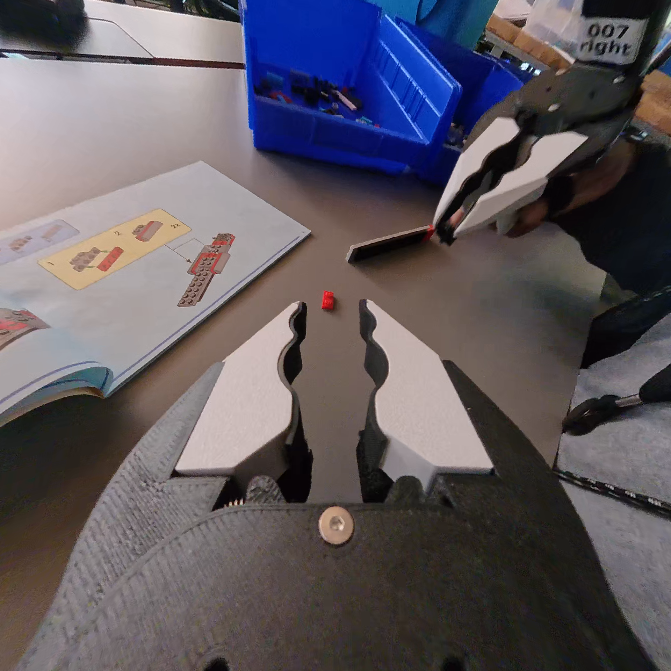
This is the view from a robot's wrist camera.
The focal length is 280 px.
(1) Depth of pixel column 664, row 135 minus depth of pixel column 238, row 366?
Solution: Behind pixel column 238, row 366, at a greater camera distance, sits pixel column 664, row 135, by 945mm.
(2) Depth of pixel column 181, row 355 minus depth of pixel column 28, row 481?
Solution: Behind pixel column 28, row 481, at a greater camera distance, sits pixel column 181, row 355, by 48mm.
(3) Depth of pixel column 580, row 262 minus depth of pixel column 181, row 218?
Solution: Behind pixel column 181, row 218, at a greater camera distance, sits pixel column 580, row 262, by 184mm.
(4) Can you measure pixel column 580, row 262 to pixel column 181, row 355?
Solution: In the real scene, pixel column 580, row 262 and pixel column 181, row 355 are separated by 518mm, point to point.
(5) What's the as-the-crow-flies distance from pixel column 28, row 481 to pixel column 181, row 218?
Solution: From pixel column 28, row 481 to pixel column 181, row 218 it is 185mm.
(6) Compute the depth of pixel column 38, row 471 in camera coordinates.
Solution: Measured from the camera, pixel column 38, row 471 is 121mm away.
